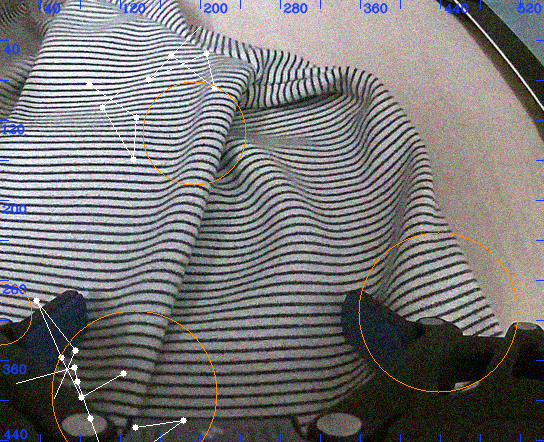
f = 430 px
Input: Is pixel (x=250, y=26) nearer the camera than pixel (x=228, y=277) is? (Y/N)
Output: N
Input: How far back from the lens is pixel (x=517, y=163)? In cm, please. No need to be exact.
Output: 23 centimetres
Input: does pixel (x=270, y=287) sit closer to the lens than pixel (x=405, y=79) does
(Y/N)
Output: Y
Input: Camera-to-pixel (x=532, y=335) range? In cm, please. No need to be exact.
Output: 8 centimetres
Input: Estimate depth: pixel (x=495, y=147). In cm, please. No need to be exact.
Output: 23 centimetres
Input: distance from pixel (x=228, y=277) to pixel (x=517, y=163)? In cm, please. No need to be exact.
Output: 18 centimetres
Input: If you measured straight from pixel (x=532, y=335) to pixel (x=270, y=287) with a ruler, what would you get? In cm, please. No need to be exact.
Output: 9 centimetres
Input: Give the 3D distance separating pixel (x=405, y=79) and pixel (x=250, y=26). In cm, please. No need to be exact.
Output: 12 centimetres
